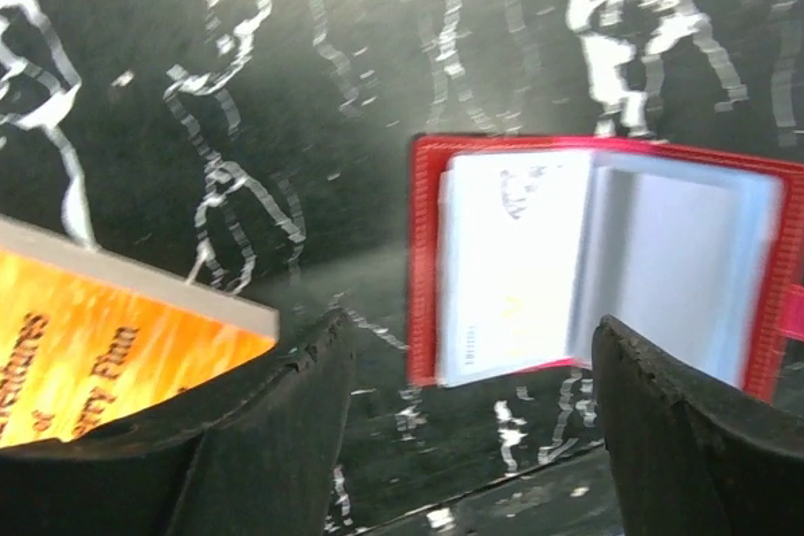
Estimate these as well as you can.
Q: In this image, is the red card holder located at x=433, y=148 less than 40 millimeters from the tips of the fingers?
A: No
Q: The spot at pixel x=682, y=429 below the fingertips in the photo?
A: Yes.
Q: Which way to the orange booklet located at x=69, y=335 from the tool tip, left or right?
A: That's left.
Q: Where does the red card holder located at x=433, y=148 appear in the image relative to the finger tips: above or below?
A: In the image, the red card holder located at x=433, y=148 is above the finger tips.
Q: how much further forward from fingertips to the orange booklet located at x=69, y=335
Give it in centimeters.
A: Approx. 1.3 centimeters.
